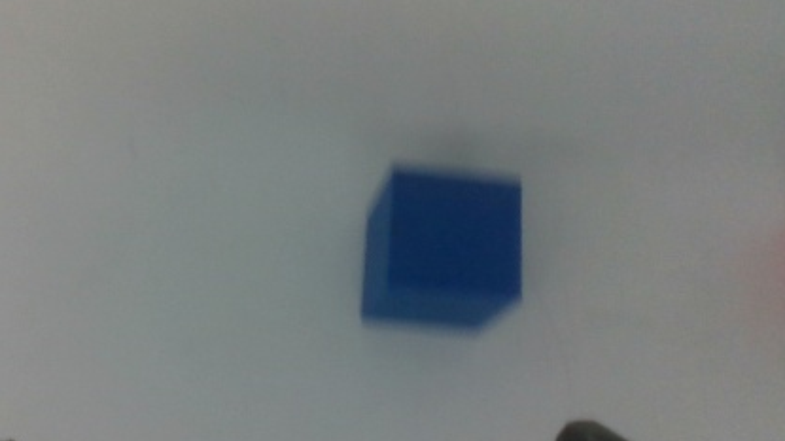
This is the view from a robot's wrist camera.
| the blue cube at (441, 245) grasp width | 6.1 centimetres |
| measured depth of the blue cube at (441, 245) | 30.8 centimetres |
